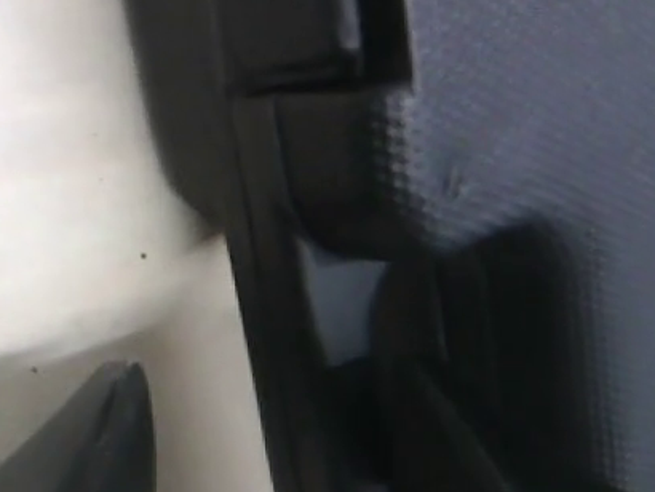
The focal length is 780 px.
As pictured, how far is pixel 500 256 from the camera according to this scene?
0.13 m

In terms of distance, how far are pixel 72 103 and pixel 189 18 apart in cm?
2.7

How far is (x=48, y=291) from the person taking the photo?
13.4 cm

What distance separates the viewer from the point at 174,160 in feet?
0.47

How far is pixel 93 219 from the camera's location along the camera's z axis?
138mm

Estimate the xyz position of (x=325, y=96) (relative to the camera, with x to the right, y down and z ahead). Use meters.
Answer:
(0.000, -0.020, 0.104)

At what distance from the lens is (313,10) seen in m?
0.10

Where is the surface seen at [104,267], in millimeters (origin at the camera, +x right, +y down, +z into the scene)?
(-40, 4, 140)

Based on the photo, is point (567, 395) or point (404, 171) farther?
point (567, 395)

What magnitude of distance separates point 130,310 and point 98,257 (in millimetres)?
12

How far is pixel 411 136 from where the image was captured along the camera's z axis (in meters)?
0.10

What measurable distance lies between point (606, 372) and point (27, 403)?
0.10 meters

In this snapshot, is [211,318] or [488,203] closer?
[488,203]

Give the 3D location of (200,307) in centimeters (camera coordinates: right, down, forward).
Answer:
(-2.5, 1.2, 15.5)

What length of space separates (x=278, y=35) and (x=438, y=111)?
0.02 m

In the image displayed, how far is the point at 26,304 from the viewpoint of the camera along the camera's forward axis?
131 millimetres

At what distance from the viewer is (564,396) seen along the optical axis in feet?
0.46

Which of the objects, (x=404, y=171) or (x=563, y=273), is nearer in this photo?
(x=404, y=171)

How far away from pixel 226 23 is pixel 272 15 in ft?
0.03

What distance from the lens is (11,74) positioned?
126mm

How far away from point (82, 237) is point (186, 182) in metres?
0.02
